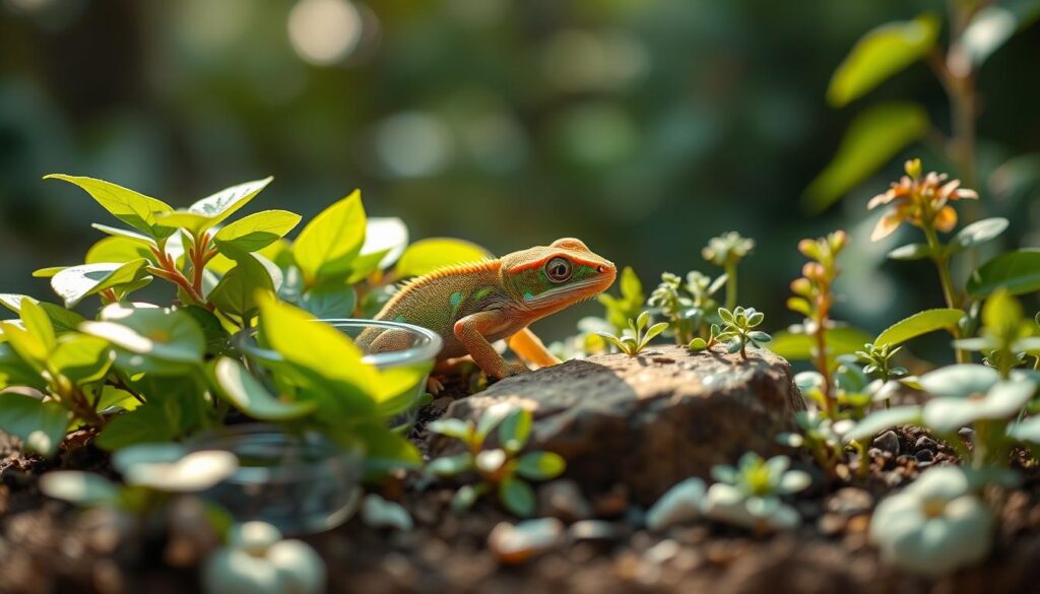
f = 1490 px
Q1. From end to end, how long is the clear glass dish at (384, 359)?
A1. Around 2 in

Q2. What's the overall length of the brown rock at (648, 414)?
A2. Around 4 in

Q3. What is the depth value of the baby chameleon at (496, 303)?
A3. Around 18 in

Q4. How far is the small succulent plant at (496, 460) from where the picture was taken?
A4. Around 14 in

Q5. Find the real distance, not the image one, between the brown rock at (648, 414) and the baby chameleon at (496, 303).
A5. Around 4 in

